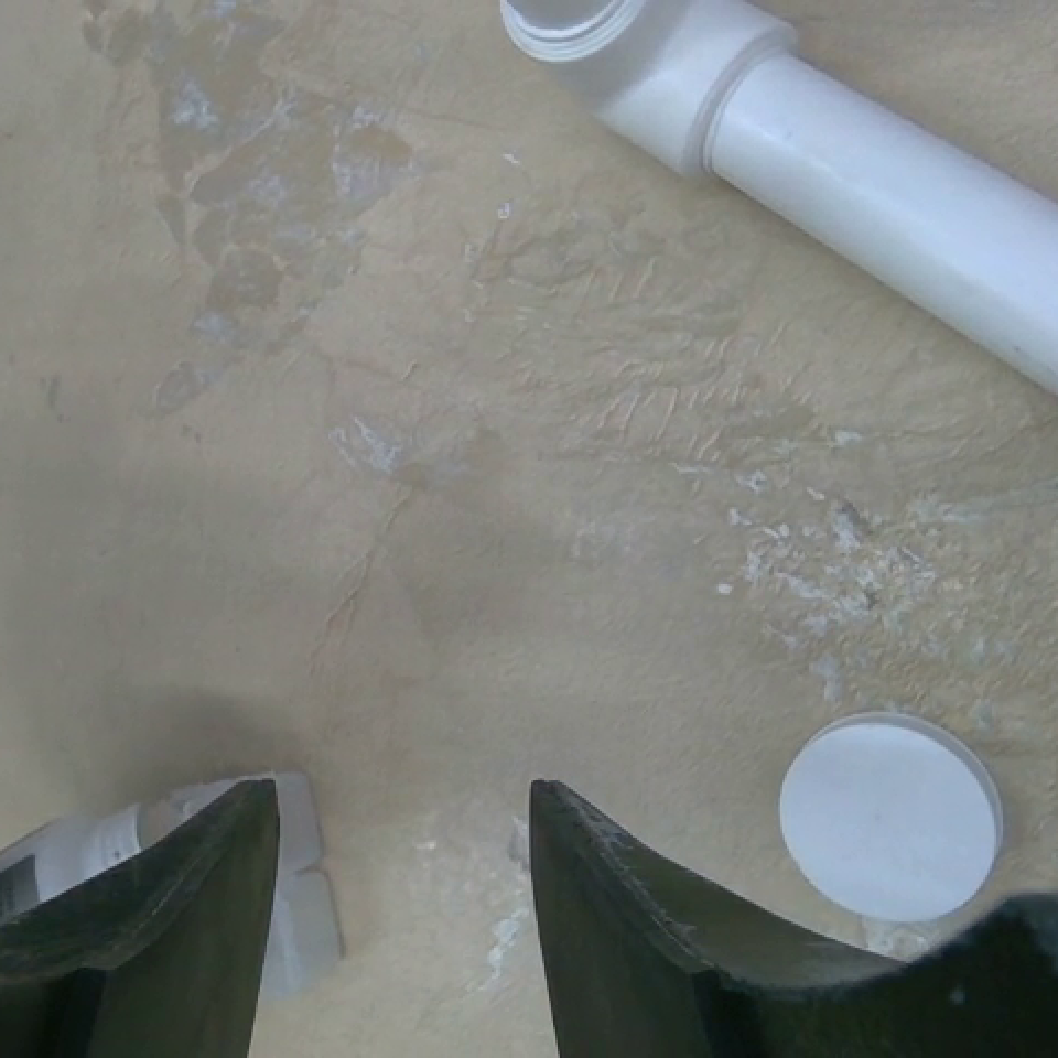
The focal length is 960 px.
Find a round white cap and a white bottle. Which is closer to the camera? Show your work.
Round white cap: pixel (891, 810), depth ≈ 18.5 cm
White bottle: pixel (73, 847), depth ≈ 23.9 cm
Depths: 18.5 < 23.9
Answer: round white cap
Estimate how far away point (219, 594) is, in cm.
29.6
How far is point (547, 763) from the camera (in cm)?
23.7
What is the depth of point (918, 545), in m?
0.193
